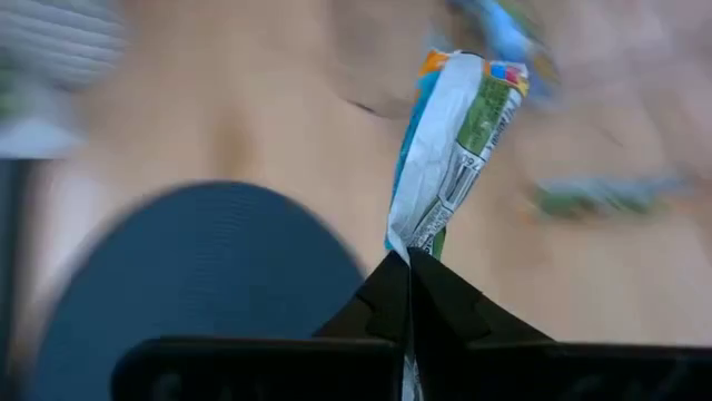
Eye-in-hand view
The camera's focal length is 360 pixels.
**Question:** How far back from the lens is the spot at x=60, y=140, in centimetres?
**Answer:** About 41.0 centimetres.

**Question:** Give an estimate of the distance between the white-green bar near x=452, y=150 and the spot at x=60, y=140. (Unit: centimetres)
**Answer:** 48.5 centimetres

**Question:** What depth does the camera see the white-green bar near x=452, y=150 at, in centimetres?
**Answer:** Depth: 10.1 centimetres.

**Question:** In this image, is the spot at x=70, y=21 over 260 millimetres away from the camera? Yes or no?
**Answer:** Yes.

